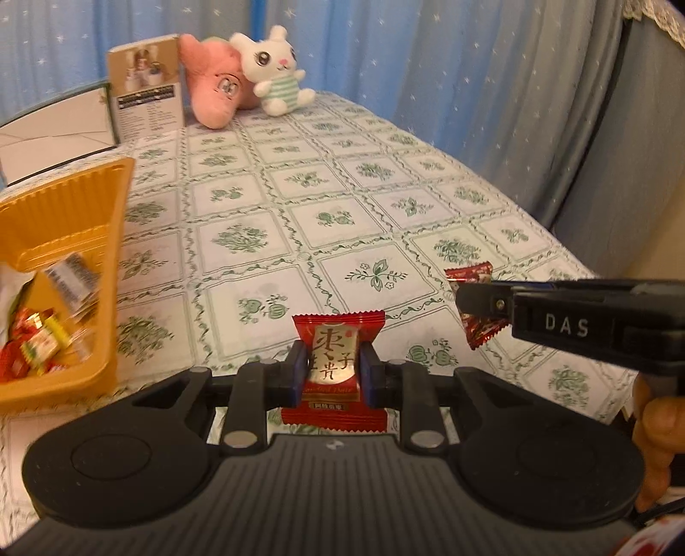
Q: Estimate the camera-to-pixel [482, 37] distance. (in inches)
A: Approx. 27.7 in
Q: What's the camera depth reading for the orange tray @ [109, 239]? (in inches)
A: Approx. 7.5 in
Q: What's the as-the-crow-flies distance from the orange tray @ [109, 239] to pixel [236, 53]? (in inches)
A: Approx. 19.2 in
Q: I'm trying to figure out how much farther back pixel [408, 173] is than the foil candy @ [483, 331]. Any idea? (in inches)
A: Approx. 9.8 in
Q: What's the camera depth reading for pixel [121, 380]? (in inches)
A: Approx. 7.1 in
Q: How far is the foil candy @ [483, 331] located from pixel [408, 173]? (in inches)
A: Approx. 12.0 in
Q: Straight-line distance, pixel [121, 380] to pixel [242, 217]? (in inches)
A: Approx. 7.9 in
